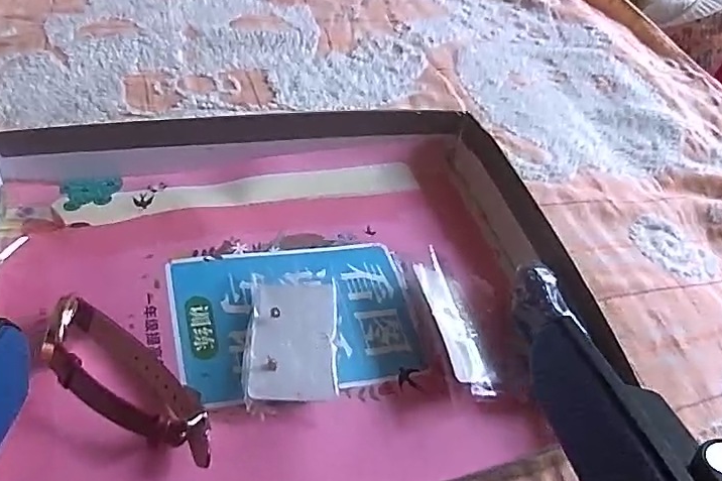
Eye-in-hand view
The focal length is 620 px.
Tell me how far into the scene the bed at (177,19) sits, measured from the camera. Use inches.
Roughly 20 inches.

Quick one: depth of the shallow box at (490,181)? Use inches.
I'd say 15 inches.

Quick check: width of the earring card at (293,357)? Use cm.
Probably around 4 centimetres.

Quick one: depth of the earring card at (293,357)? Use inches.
It's roughly 11 inches from the lens.

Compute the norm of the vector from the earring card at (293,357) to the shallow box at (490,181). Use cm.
18 centimetres

